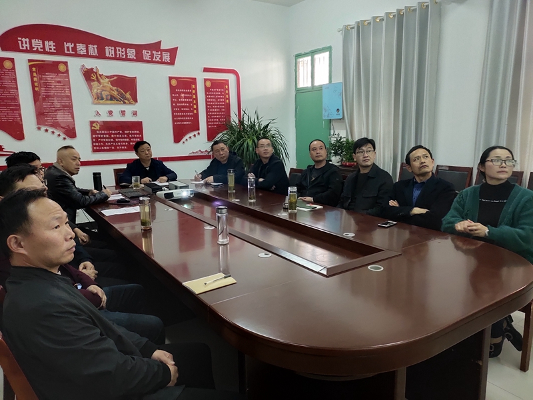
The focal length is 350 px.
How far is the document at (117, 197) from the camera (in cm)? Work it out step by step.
Edges: (107, 199), (124, 197)
True size: about 16.4 cm
Apparent size = sqrt((124 - 107)^2 + (199 - 197)^2) = 17 px
Depth = focal length * true size / apparent size = 350 * 16.4 / 17 = 337.6 cm
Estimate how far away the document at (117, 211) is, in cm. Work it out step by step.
Edges: (102, 213), (139, 208)
True size: about 32.2 cm
Apparent size = sqrt((139 - 102)^2 + (213 - 208)^2) = 37 px
Depth = focal length * true size / apparent size = 350 * 32.2 / 37 = 304.6 cm
